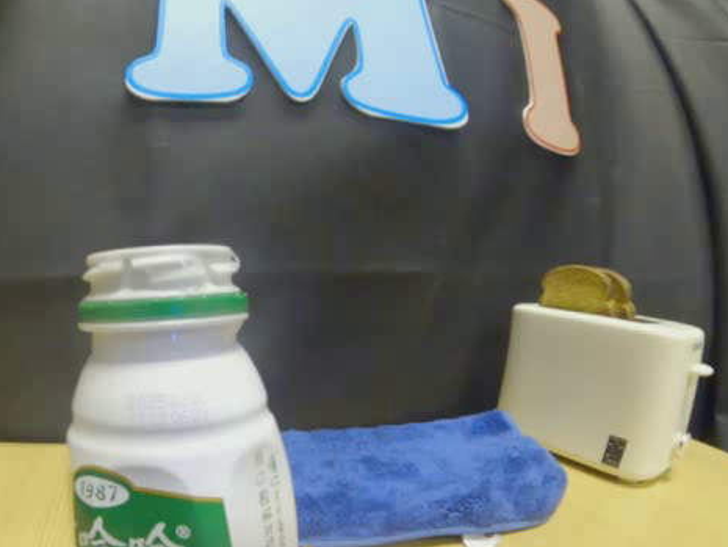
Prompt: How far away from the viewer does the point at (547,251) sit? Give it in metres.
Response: approx. 0.667 m

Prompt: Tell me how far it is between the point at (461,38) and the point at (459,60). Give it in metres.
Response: approx. 0.046 m

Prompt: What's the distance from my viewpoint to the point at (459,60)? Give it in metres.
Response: approx. 0.607 m

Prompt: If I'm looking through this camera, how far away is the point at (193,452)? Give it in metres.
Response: approx. 0.084 m

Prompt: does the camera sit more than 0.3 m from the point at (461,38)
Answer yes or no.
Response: yes

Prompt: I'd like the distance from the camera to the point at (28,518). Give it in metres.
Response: approx. 0.264 m

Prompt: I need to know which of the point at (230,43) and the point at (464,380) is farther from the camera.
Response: the point at (464,380)

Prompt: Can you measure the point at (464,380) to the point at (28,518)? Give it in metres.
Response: approx. 0.504 m

